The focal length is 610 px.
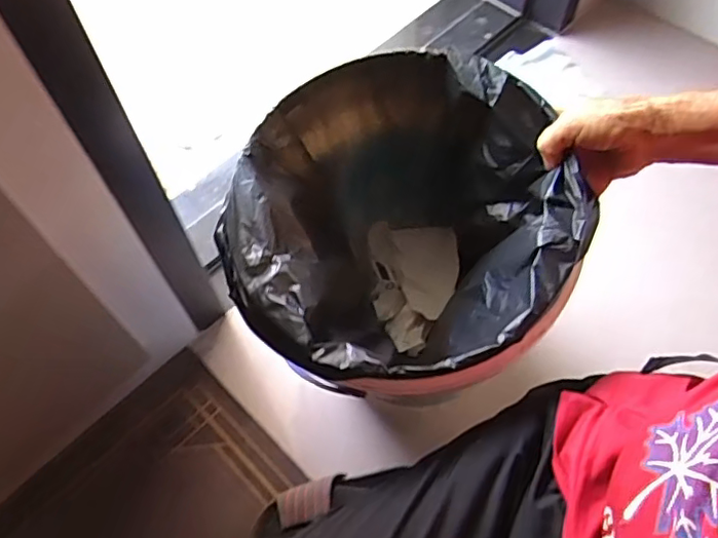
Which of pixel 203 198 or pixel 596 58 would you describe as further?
pixel 596 58

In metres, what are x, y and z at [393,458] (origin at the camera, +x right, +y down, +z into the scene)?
(0.041, 0.228, 0.734)

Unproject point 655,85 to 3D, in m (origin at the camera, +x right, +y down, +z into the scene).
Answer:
(0.534, -0.330, 1.122)

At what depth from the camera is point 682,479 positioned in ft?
0.984

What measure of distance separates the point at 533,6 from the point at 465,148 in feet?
2.751

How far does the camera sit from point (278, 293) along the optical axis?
481 mm

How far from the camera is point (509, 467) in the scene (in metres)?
0.429

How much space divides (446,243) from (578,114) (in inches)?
11.48

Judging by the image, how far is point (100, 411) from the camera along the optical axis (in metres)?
0.770

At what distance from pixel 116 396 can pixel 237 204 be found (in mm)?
397

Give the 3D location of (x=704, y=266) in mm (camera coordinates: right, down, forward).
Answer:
(507, -4, 920)

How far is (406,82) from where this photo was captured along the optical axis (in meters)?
0.563

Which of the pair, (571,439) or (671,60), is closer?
(571,439)

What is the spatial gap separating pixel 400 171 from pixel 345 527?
1.209 feet

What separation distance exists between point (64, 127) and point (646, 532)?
47.5 centimetres

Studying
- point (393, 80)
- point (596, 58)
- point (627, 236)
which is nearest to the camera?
point (393, 80)

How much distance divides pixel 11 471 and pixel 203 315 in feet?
1.003

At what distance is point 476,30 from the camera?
1.116m

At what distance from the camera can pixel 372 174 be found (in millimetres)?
645

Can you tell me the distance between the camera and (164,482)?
2.547 ft

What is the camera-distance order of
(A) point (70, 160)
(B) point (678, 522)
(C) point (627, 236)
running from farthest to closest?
(C) point (627, 236)
(A) point (70, 160)
(B) point (678, 522)

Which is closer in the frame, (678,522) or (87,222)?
(678,522)

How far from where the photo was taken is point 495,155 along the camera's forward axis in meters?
0.548
